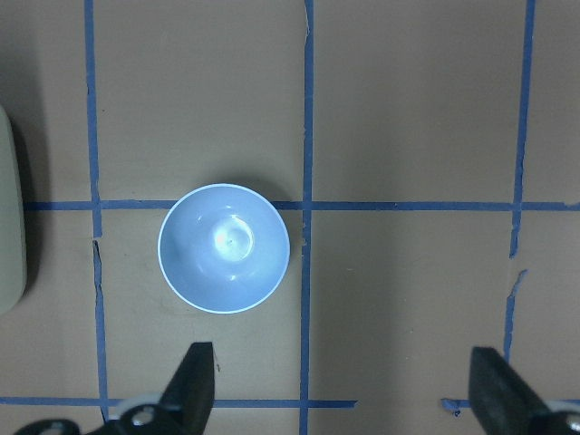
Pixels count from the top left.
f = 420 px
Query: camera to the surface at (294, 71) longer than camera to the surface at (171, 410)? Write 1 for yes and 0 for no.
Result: 1
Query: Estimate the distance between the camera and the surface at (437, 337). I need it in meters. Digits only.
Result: 0.494
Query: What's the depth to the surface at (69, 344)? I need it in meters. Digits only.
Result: 0.498
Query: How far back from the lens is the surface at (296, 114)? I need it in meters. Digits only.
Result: 0.468
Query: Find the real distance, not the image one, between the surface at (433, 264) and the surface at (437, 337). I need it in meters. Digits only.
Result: 0.088
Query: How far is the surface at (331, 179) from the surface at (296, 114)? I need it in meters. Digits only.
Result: 0.082
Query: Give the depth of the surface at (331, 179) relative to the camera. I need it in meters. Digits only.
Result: 0.477
